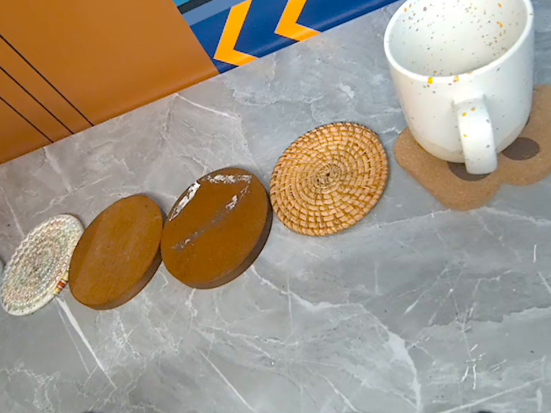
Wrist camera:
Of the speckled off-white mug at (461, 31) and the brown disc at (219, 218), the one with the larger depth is the brown disc.
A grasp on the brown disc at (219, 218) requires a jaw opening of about 10.7 cm.
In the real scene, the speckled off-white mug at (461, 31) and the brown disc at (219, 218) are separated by 24.4 cm, point to point.
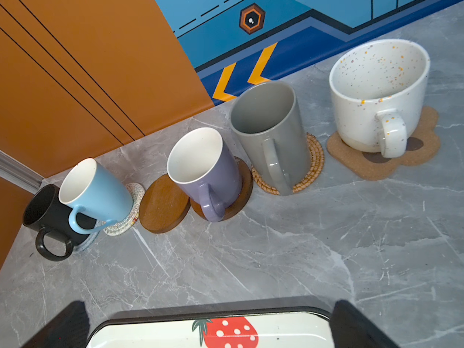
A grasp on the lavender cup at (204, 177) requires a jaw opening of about 7.6 cm.
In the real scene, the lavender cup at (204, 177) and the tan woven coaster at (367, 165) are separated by 20.5 cm, point to point.
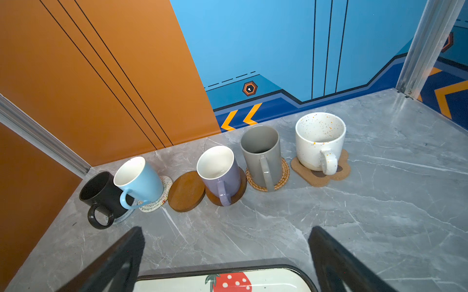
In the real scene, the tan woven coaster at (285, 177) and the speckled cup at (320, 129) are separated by 13.3 cm, point to point.
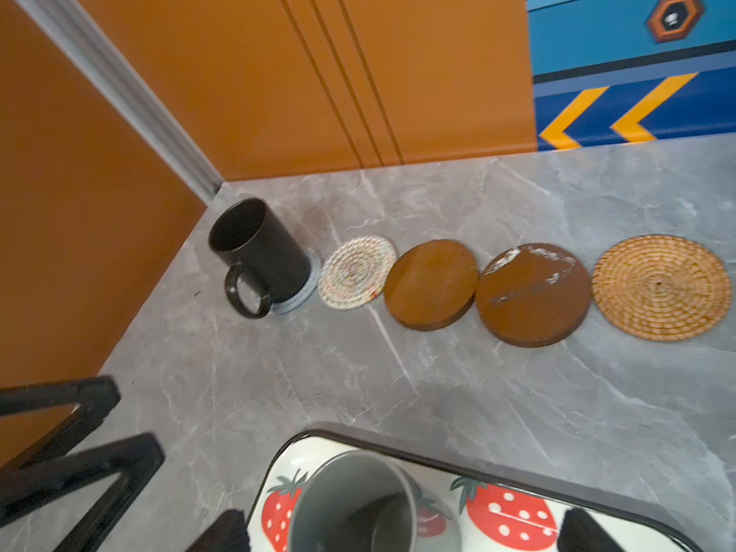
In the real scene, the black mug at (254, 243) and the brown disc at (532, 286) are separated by 29.9 cm, point to point.
